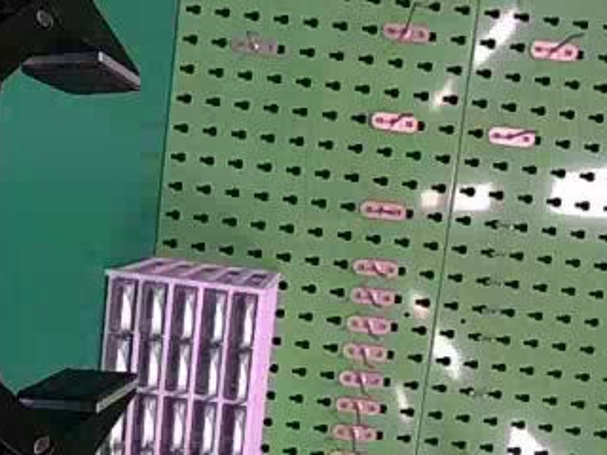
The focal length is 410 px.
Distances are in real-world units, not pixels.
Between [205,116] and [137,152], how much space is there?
0.462 ft

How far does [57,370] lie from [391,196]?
524 millimetres

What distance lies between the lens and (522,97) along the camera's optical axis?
0.66m

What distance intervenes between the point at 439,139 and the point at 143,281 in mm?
508

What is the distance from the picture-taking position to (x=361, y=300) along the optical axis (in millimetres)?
700

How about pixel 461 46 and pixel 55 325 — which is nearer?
pixel 55 325

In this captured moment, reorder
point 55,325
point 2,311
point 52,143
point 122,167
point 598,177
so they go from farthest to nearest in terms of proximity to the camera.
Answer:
point 598,177
point 122,167
point 55,325
point 52,143
point 2,311

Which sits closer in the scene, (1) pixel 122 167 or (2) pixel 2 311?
(2) pixel 2 311

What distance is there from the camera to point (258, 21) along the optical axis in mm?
687

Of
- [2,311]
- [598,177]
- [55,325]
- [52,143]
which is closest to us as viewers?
[2,311]

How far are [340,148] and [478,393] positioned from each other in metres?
0.50

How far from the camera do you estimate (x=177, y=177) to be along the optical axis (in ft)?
2.34

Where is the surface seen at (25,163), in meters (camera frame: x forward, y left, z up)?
(0.401, 0.261, 0.060)

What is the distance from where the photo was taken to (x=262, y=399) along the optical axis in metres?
0.69

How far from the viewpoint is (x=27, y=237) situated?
414mm

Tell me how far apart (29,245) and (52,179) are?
2.83 inches

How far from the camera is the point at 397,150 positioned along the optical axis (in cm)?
68.0

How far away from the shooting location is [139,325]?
56.7cm

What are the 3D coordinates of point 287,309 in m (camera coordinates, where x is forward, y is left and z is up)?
(0.712, 0.026, -0.143)

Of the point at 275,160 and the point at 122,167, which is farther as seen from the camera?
the point at 275,160

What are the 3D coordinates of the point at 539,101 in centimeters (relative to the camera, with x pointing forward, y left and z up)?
(65.6, -39.4, 21.0)

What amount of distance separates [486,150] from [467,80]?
12.1 cm

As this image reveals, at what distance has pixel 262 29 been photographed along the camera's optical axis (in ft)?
2.25
